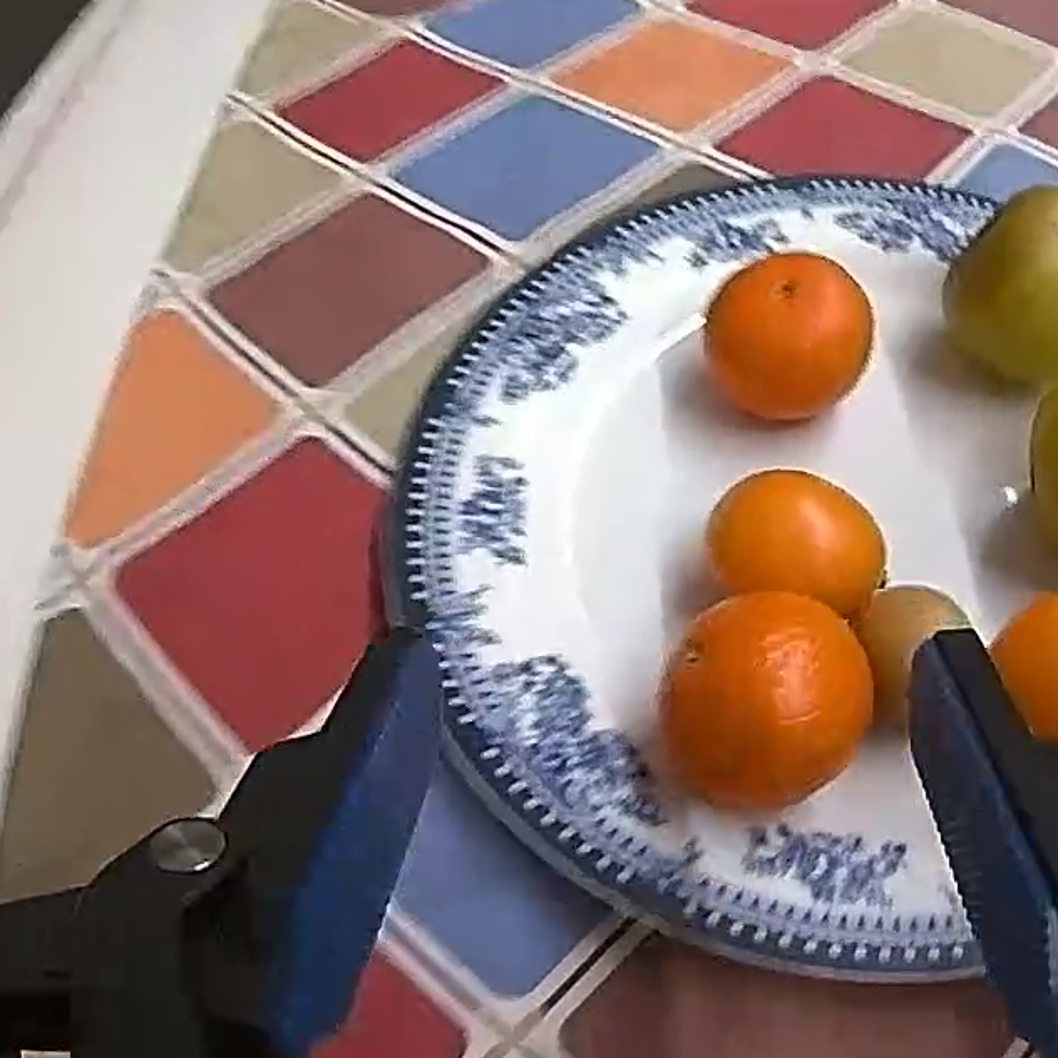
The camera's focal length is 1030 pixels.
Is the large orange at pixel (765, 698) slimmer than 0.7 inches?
No
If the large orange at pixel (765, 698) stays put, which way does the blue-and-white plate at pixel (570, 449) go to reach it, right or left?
right
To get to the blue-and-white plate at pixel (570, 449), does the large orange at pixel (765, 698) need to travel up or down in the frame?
up
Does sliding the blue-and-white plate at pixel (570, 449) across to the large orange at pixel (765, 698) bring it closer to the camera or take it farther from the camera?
closer
